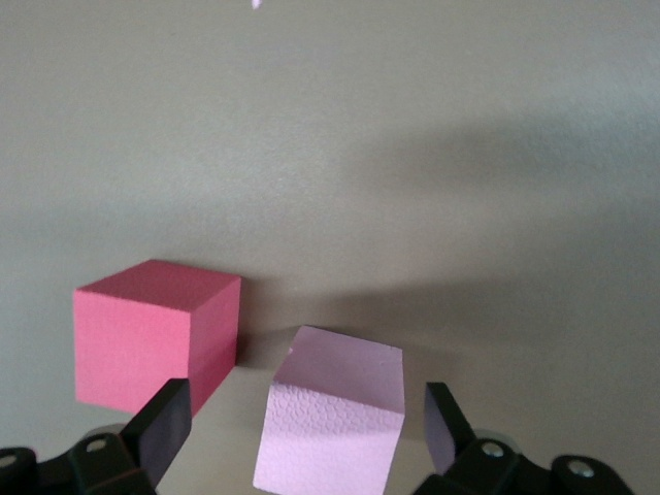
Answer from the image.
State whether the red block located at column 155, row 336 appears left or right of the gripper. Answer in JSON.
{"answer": "left"}
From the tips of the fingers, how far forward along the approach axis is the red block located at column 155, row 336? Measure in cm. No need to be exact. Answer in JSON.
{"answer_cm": 2}
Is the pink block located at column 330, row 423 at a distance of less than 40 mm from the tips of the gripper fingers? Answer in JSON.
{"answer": true}
